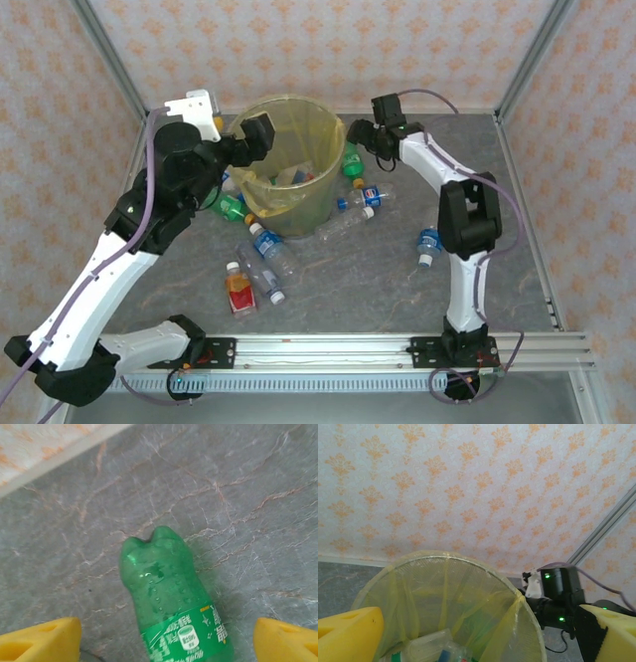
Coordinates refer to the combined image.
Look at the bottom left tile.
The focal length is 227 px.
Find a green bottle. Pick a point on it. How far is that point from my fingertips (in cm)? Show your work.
Where the fingertips would meet: pixel (168, 628), depth ≈ 9.3 cm
Green bottle: pixel (164, 591), depth ≈ 15.9 cm
Forward = object depth - fingertip depth = 15.9 - 9.3 = 6.6 cm
Right of the fingertips ≈ -0.2 cm
Down from the fingertips ≈ -0.1 cm
Distance = √(forward² + right² + down²) = √(6.6² + (-0.2)² + (-0.1)²) = 6.6 cm
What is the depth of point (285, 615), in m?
0.172
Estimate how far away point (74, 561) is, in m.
0.276
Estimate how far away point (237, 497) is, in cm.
19.9
